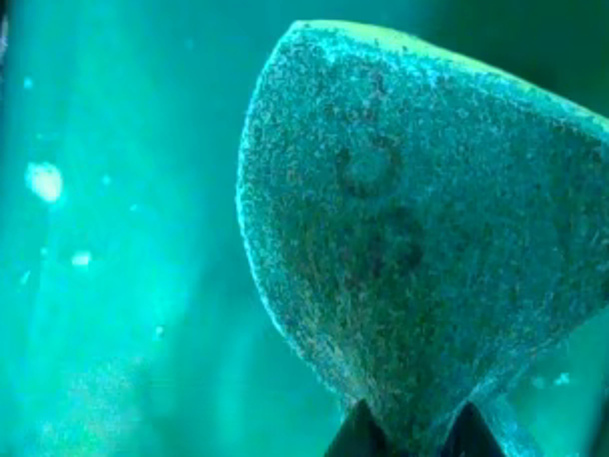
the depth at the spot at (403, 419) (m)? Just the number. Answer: 0.08
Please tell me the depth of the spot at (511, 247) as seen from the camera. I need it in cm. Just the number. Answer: 8
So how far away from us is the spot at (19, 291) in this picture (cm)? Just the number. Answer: 20
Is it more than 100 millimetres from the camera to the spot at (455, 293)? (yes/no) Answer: no
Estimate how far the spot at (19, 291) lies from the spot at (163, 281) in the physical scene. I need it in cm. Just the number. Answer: 4
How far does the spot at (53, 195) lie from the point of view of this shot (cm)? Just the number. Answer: 19
